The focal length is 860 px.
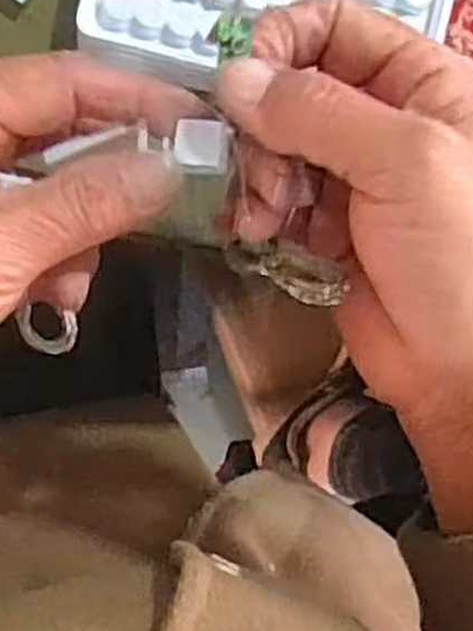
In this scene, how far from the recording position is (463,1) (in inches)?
13.64

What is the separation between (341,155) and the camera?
229mm

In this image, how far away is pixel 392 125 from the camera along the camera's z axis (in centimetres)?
22.4

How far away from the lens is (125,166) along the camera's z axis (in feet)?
0.822

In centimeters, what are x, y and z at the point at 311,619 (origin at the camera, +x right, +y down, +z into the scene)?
(2.2, 8.8, 24.1)

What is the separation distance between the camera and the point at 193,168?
254 mm

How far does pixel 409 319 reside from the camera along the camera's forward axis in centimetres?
23.9

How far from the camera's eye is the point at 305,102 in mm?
232

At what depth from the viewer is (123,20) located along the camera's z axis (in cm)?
32.8

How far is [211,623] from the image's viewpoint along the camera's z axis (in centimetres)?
22.3
